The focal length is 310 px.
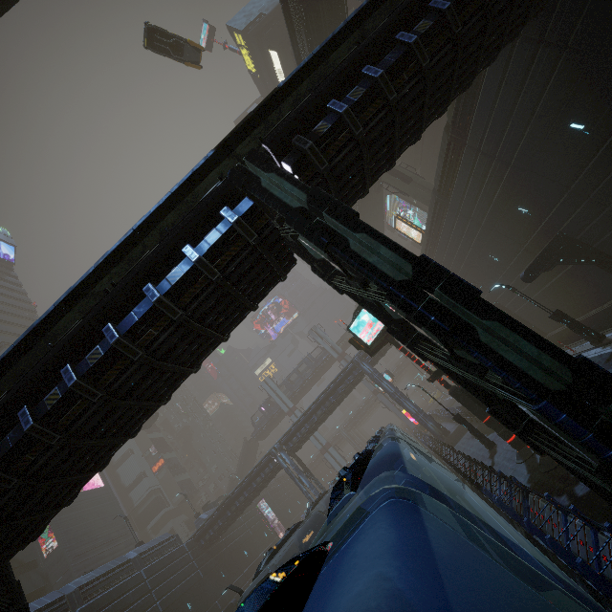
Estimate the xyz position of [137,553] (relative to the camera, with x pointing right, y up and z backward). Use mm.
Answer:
(-15478, -22669, -28062)

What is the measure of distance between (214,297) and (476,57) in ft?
36.4

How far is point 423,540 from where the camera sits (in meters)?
3.01

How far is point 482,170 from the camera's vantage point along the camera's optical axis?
1886 centimetres

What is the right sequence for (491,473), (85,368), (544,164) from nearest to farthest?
1. (85,368)
2. (491,473)
3. (544,164)

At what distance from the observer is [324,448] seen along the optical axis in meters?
54.6

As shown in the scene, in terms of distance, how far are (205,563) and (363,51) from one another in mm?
43247

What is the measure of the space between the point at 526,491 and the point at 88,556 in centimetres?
4702

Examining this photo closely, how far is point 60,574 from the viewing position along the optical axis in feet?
109

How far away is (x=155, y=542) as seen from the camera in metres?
30.4

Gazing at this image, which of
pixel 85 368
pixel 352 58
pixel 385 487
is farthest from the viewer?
pixel 385 487

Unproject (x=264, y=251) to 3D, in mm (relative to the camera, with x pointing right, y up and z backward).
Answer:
(-1091, 1417, -8023)

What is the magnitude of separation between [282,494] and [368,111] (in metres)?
64.2

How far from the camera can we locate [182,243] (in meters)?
7.66

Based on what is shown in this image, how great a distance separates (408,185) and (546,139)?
16.9m

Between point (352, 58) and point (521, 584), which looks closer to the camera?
point (521, 584)

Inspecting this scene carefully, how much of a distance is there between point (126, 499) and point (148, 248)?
7615cm

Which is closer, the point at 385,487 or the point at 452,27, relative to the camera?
the point at 452,27

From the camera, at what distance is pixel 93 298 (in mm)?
7707

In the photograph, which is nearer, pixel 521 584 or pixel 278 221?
pixel 521 584

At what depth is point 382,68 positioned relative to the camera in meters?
8.05

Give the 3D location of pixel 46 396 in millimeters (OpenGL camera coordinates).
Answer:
(-6154, -2142, -7254)

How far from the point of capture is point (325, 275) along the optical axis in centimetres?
927
